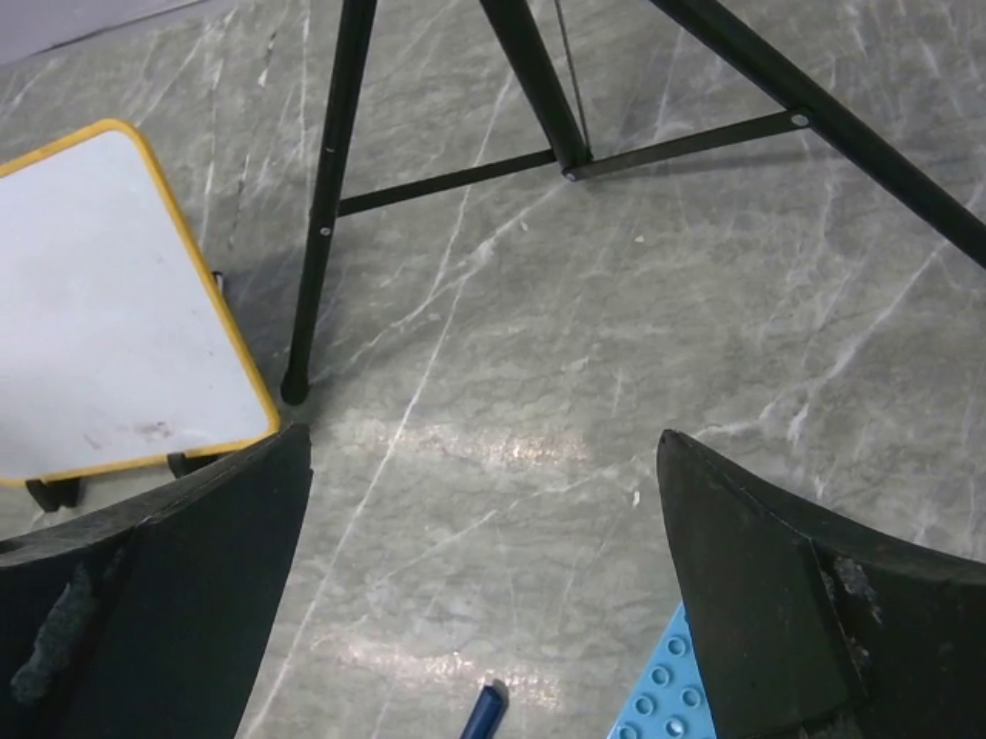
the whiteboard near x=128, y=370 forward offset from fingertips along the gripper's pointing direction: 175 millimetres
